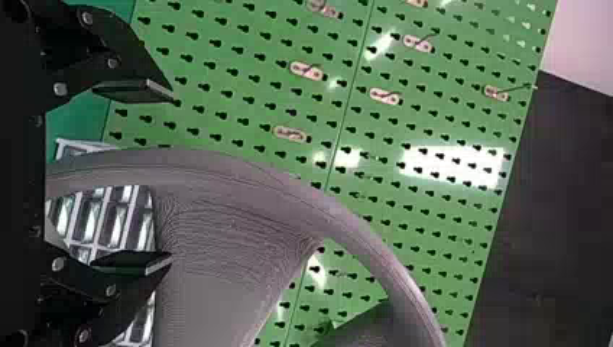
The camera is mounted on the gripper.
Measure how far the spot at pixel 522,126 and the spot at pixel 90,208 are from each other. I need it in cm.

~101.1 cm

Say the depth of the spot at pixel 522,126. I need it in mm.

~834 mm

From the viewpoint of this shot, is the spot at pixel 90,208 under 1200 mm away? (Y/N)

Y

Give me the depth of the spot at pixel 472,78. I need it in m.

~0.795 m

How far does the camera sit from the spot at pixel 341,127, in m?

~0.739 m

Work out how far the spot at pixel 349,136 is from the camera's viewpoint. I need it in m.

~0.744 m

